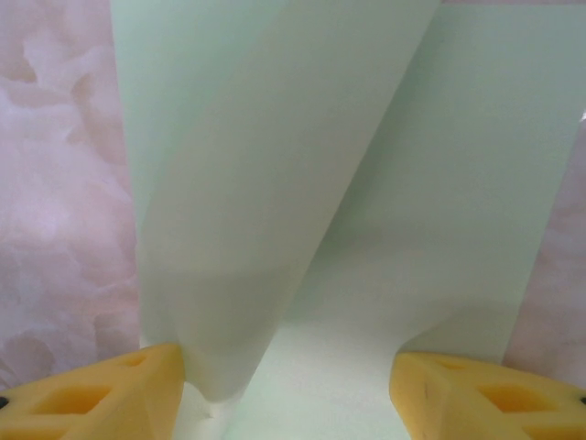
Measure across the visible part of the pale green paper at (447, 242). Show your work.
Real size ~ 4.0 cm
Edge pixels: (348, 193), (526, 282)
Size in pixels = sqrt((526 - 348)**2 + (282 - 193)**2) = 199 px
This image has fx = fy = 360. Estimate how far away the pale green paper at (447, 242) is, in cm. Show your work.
Distance from the camera = focal length * real size / size in pixels = 360 * 4.0 / 199 = 7.2 cm
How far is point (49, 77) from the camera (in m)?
0.092
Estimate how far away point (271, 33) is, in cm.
7.0
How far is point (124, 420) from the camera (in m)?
0.064
